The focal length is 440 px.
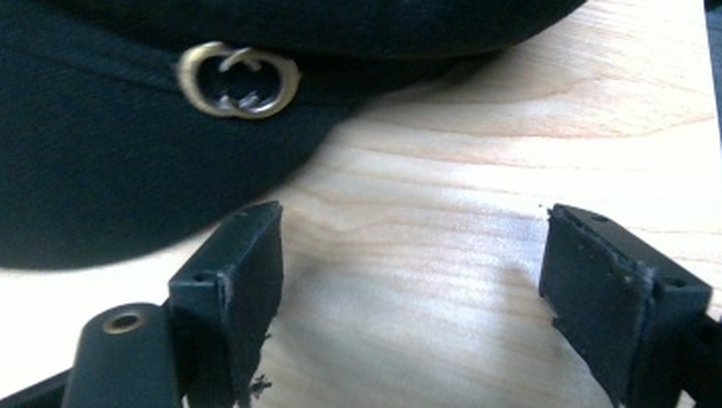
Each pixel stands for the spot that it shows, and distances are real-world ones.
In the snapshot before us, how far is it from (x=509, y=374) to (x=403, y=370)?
1.16 inches

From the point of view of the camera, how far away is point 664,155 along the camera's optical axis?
0.465 feet

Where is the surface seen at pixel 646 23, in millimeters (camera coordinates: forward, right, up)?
(164, 108, 69)

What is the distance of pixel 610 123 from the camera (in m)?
0.148

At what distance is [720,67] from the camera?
3.290 feet

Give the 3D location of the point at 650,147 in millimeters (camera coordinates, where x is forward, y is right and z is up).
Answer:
(143, 97, 19)

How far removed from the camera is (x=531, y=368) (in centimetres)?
11.9

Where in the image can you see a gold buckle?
[238,77]

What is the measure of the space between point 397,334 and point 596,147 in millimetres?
91

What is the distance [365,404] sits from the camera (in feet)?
0.381

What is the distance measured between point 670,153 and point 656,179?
0.038 ft

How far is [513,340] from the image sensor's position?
0.123 m

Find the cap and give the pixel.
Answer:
(145, 103)

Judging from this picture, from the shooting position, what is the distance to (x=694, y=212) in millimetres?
134

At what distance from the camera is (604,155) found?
0.144 metres

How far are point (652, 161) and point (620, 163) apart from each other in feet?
0.034
